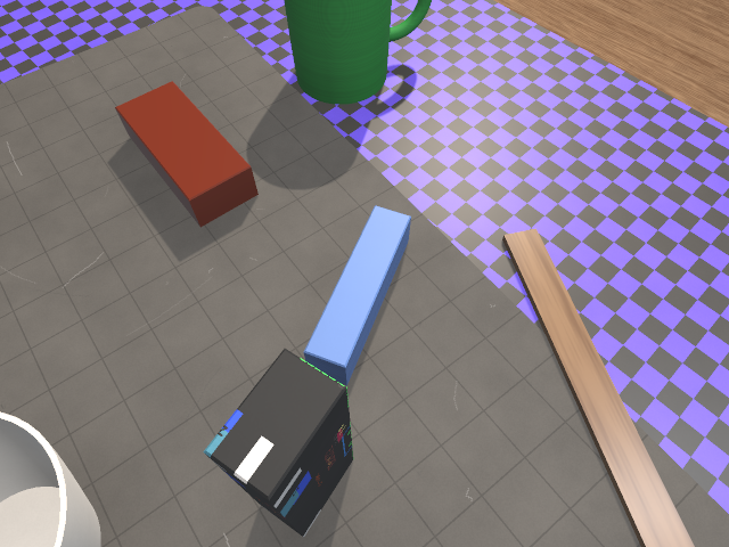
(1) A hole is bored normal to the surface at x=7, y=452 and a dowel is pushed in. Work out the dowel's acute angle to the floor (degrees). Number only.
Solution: 13
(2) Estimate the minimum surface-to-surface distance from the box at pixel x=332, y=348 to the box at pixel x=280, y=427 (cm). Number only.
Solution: 3
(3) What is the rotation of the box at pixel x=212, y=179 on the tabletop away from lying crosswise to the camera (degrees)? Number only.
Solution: 52
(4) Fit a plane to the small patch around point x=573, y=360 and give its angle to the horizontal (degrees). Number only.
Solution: 0
